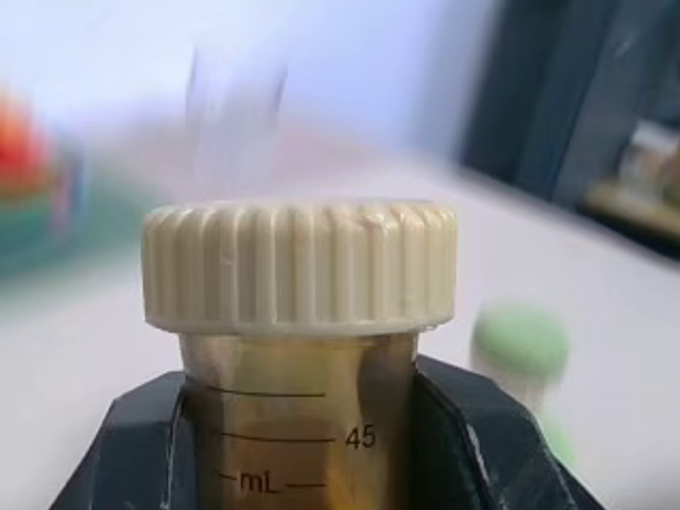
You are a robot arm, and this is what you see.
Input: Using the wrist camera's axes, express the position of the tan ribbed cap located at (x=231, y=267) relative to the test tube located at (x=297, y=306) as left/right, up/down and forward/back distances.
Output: Left 6 mm, up 4 mm, forward 2 mm.
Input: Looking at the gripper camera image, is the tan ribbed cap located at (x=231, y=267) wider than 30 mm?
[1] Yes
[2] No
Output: [2] No
